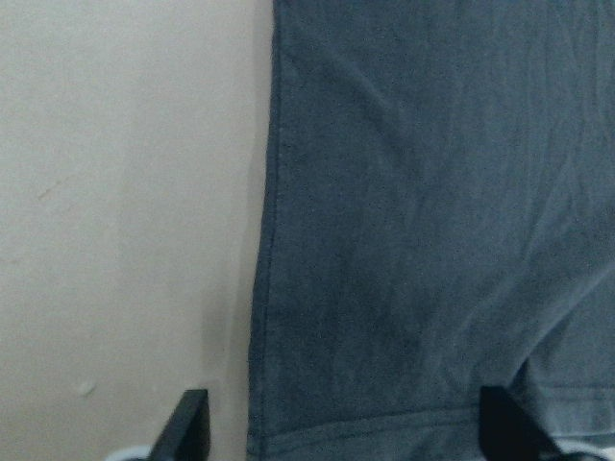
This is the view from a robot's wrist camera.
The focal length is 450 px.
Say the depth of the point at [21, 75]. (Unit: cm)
Maybe 16.3cm.
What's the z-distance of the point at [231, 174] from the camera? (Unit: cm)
It's about 19.2cm away.
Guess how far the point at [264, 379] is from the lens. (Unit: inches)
Close to 7.3in.
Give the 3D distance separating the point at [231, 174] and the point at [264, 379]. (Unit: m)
My estimate is 0.088m.
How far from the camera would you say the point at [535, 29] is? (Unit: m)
It's roughly 0.269m from the lens.
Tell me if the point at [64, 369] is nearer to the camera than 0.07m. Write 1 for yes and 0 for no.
0
